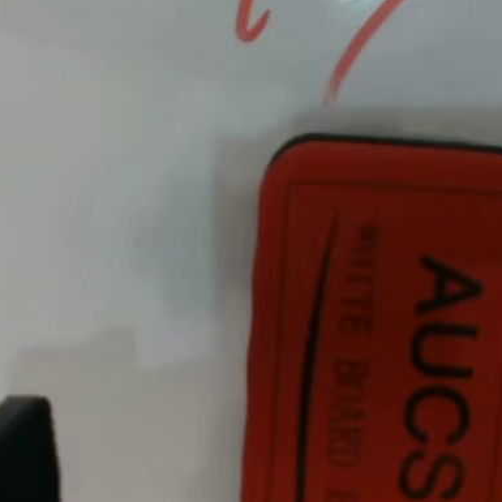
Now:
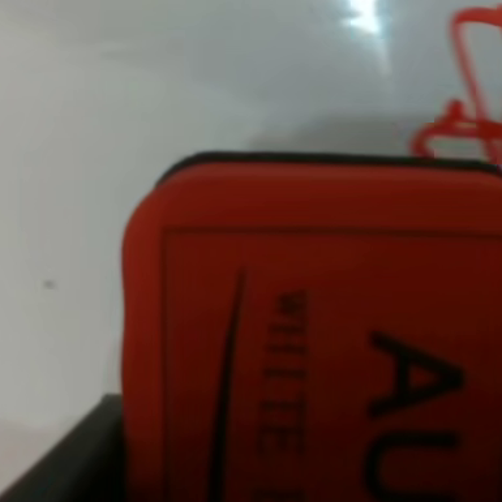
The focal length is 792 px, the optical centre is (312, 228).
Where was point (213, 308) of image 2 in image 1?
moved
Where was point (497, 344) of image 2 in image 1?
moved
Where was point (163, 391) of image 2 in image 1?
moved
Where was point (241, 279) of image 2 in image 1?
moved
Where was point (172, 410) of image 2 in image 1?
moved
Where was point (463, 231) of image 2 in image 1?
moved
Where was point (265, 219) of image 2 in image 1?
moved
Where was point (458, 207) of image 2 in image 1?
moved
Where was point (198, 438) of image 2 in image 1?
moved
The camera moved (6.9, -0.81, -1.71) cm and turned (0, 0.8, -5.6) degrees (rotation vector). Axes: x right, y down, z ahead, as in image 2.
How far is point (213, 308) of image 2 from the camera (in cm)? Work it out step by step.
Match in image 1: it moved, so can't triangulate
Depth by eye ≈ 9.6 cm
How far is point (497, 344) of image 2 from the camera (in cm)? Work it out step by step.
Match in image 1: it moved, so can't triangulate
Depth by eye ≈ 9.7 cm
